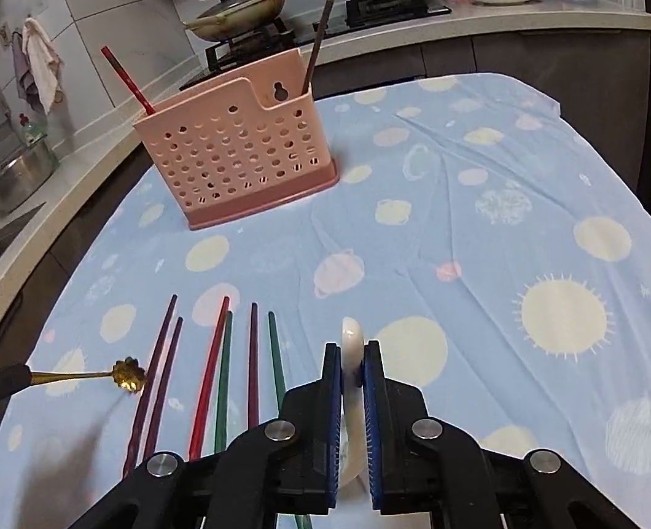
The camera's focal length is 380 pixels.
Q: Tell me how far into the scene pixel (379, 503) sits, measured from the camera. Use meters.
A: 0.060
Q: I wonder if the gold spoon at (130, 376) is further away from the camera than pixel (478, 61). Return a boolean.
A: False
Q: In three-dimensional space, how far apart are pixel (379, 503) and the gold spoon at (130, 376) (meters)?
A: 0.281
